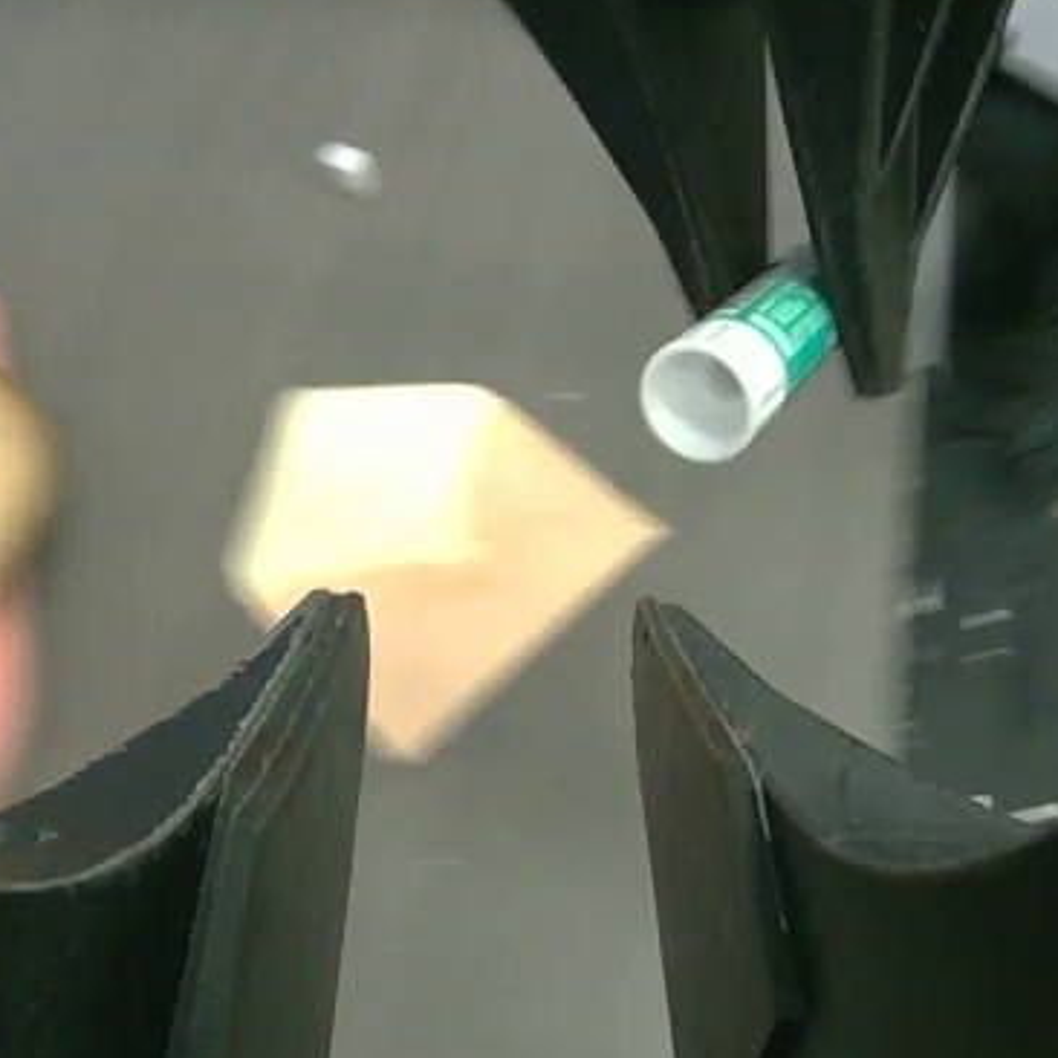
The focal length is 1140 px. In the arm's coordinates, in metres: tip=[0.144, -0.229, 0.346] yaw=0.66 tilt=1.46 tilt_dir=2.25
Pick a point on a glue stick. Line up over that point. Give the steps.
Glue stick: at (729, 371)
Where the gripper would land: (650, 1003)
Offset right in the image ≈ 0.034 m
Offset up in the image ≈ 0.038 m
Image right, in the arm's axes = (cos(yaw), sin(yaw)) = (cos(0.66), sin(0.66)) = (0.790, 0.613)
Image up, in the arm's axes = (-sin(yaw), cos(yaw)) = (-0.613, 0.790)
Move = offset right * image right + offset up * image up = 0.034 * (0.790, 0.613) + 0.038 * (-0.613, 0.790) = (0.004, 0.051) m
Target = tip + move = (0.144, -0.229) + (0.004, 0.051) = (0.148, -0.178) m
Length of the move = sqrt(0.004^2 + 0.051^2) = 0.051 m
Already lined up (within 0.02 m)? 0.051 >= 0.02, so no
